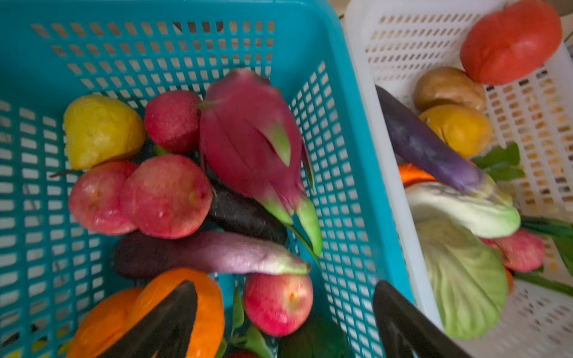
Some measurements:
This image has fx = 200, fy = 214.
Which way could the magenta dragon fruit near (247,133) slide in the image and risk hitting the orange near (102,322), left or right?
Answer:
left
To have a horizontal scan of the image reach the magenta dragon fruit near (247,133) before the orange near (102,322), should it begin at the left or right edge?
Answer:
right
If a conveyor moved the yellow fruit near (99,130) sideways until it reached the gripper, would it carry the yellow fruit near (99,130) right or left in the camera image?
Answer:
right
